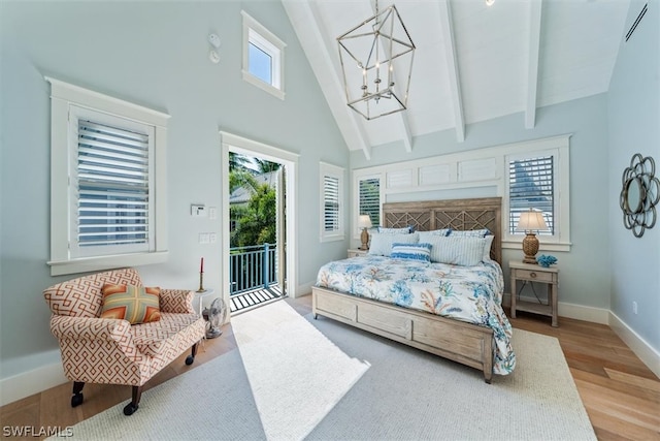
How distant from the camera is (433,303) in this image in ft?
7.79

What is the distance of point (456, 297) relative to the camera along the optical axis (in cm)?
226

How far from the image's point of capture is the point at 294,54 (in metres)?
4.29

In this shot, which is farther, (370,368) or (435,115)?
(435,115)

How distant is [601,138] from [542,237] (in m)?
1.45

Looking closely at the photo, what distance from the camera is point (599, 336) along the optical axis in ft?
9.41

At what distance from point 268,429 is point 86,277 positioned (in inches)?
74.9

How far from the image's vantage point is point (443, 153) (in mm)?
4453

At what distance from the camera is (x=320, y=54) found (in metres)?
4.38

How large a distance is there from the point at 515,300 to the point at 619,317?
101cm

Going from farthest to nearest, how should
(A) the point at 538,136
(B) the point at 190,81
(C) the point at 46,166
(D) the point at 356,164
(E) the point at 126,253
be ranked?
(D) the point at 356,164 > (A) the point at 538,136 > (B) the point at 190,81 > (E) the point at 126,253 > (C) the point at 46,166

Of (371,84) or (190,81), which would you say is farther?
(371,84)

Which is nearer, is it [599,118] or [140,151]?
[140,151]

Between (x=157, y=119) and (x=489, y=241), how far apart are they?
176 inches

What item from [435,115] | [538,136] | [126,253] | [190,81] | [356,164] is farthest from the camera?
[356,164]

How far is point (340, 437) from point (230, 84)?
3.96 m

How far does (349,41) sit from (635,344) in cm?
533

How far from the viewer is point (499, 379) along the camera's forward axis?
2102 mm

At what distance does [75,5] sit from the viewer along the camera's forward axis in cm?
214

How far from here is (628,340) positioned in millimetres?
2635

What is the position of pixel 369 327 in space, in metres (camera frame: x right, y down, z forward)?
(0.46, 1.24, 2.82)

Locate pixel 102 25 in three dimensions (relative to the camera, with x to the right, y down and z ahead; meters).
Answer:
(-2.12, -1.82, 2.28)

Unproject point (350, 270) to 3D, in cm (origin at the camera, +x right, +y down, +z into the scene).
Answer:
(26, 64, 313)
